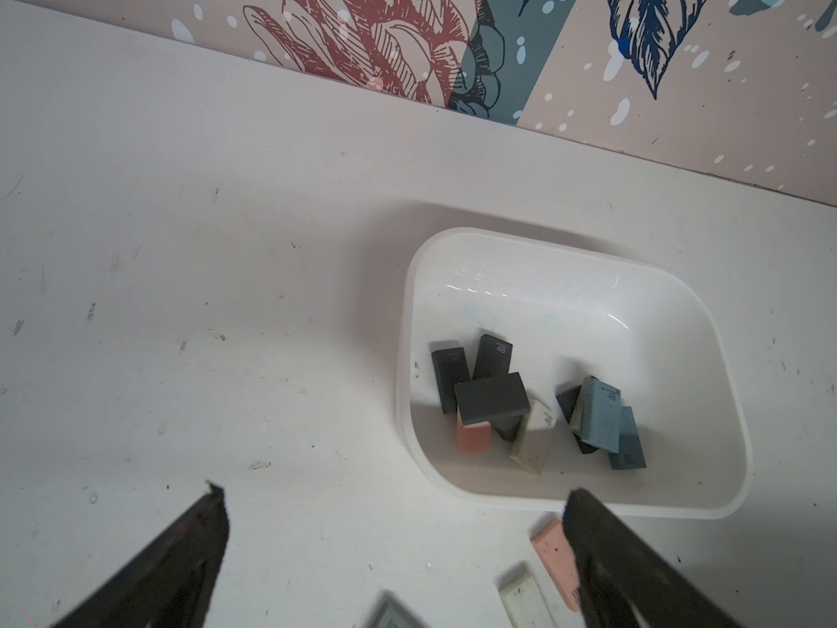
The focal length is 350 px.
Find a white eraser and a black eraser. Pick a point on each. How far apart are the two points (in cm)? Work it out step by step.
White eraser: pixel (531, 446), depth: about 25.6 cm
Black eraser: pixel (493, 400), depth: about 23.1 cm
Difference across the image: about 5.1 cm
Depth difference = 25.6 - 23.1 = 2.5 cm
Straight-line distance = sqrt(difference across the image^2 + depth difference^2) = sqrt(5.1^2 + 2.5^2) = 5.7 cm
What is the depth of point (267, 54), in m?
0.369
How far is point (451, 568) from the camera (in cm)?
23.3
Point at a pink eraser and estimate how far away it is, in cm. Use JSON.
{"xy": [552, 546], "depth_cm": 24.2}
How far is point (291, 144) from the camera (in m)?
0.319
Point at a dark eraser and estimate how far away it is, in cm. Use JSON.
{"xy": [447, 358], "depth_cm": 26.7}
